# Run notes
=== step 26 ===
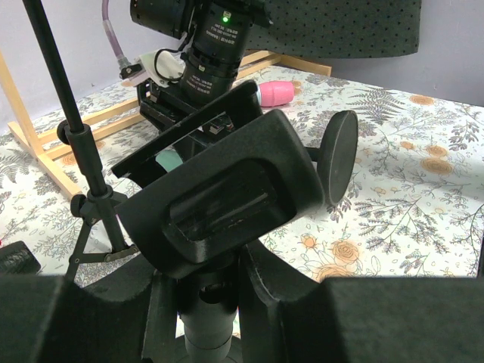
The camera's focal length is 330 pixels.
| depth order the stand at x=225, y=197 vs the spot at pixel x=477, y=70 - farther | The spot at pixel x=477, y=70. |
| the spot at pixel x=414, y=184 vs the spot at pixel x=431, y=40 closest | The spot at pixel x=414, y=184. |
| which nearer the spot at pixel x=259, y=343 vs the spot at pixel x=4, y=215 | The spot at pixel x=259, y=343. |
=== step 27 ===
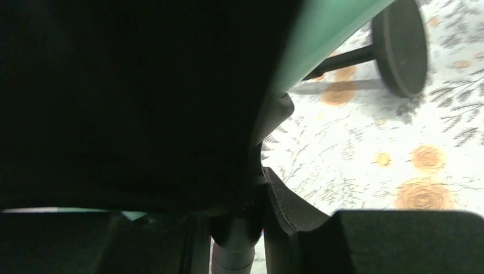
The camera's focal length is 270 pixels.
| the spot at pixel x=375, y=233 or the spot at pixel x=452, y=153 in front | The spot at pixel x=375, y=233. |
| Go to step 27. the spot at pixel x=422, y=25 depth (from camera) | 287 millimeters. |
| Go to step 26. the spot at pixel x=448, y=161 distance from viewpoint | 482 millimeters. |
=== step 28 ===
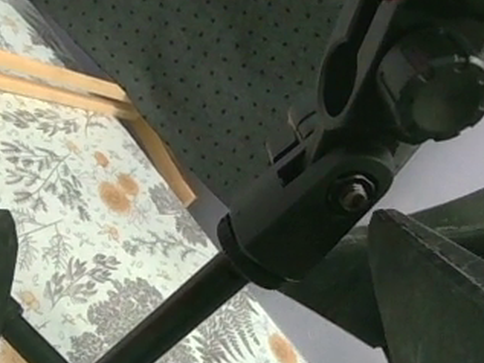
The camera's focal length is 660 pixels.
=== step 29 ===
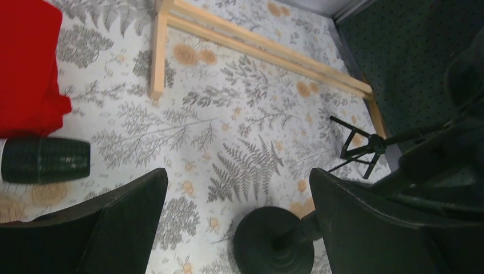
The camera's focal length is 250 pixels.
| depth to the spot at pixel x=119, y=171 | 276 millimeters. |
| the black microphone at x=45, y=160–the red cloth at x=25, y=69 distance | 91 millimeters. |
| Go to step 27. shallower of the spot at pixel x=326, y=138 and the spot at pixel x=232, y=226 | The spot at pixel x=232, y=226. |
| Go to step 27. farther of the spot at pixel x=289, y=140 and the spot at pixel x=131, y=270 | The spot at pixel x=289, y=140. |
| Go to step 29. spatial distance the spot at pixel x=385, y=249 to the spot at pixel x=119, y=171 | 274 millimeters. |
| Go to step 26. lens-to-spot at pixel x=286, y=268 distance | 90 millimeters. |
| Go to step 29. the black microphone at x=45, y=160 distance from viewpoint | 209 millimeters. |
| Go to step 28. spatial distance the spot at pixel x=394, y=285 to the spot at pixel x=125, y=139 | 656 millimeters. |
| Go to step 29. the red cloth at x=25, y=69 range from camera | 225 millimeters. |
